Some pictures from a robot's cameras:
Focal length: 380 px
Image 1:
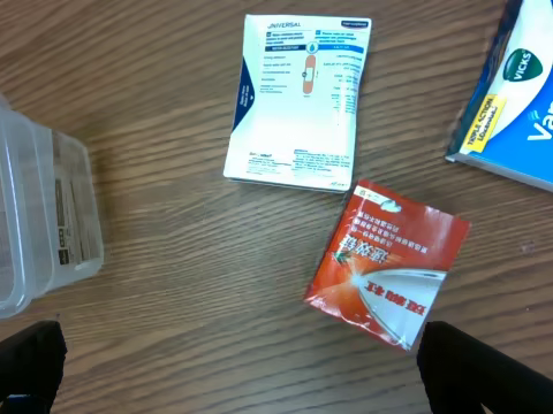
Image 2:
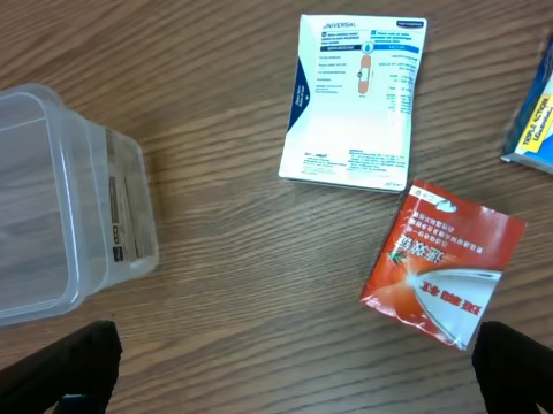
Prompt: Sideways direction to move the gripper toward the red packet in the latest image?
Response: right

